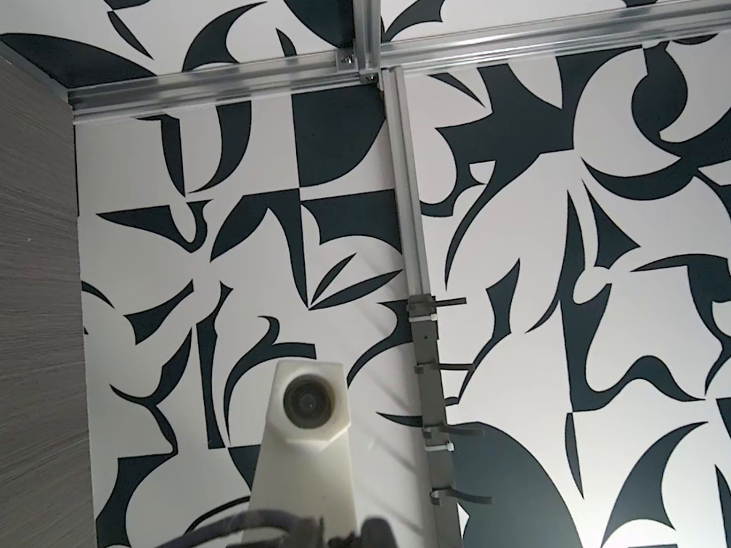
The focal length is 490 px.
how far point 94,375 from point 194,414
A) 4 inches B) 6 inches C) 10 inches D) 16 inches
B) 6 inches
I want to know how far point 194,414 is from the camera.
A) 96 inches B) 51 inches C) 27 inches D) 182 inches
C) 27 inches
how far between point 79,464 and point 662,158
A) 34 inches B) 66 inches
A) 34 inches
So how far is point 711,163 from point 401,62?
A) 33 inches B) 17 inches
B) 17 inches
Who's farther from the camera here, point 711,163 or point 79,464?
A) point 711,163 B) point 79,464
A) point 711,163
